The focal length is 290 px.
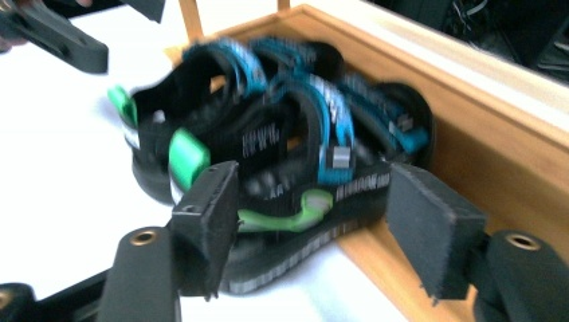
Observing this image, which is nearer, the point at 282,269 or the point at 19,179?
the point at 282,269

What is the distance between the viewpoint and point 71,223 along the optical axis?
21.3cm

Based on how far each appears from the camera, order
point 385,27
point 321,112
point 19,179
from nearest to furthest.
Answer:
point 321,112 → point 19,179 → point 385,27

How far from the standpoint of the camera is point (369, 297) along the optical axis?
176mm

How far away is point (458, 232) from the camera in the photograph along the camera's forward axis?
0.07m

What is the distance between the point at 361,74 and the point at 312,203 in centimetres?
21.6

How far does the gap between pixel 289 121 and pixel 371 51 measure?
22.2 cm

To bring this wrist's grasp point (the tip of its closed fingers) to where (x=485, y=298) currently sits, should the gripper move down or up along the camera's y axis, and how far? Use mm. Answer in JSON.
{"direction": "down", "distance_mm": 24}

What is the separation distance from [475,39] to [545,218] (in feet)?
5.41

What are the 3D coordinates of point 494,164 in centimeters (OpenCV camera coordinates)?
(17.1, 0.3, 23.5)

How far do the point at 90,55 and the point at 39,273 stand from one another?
14.5cm

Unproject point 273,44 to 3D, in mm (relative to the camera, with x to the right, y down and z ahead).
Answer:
(-8, -87, 218)

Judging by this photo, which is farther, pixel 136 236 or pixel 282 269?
pixel 282 269

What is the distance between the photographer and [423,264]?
0.259ft

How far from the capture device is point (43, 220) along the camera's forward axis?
0.708 feet

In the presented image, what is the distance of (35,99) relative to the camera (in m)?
0.32

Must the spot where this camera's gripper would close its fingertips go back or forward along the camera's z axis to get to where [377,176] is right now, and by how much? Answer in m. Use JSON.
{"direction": "forward", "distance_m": 0.051}

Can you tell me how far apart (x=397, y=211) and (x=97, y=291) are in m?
0.08

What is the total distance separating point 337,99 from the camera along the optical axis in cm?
14.4

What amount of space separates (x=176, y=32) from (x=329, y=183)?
1.185ft

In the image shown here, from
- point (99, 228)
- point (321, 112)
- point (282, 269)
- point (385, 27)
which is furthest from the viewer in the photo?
point (385, 27)

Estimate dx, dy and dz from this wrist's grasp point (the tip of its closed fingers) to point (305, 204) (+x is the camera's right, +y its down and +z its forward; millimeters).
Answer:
(2, 15, 33)

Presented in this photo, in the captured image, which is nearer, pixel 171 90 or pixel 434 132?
pixel 434 132

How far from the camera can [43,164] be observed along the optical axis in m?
0.25

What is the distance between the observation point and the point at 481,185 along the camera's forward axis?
22.2 cm

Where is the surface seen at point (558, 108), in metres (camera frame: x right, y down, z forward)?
(0.261, -0.050, 0.275)

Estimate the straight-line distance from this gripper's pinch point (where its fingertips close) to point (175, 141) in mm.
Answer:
61
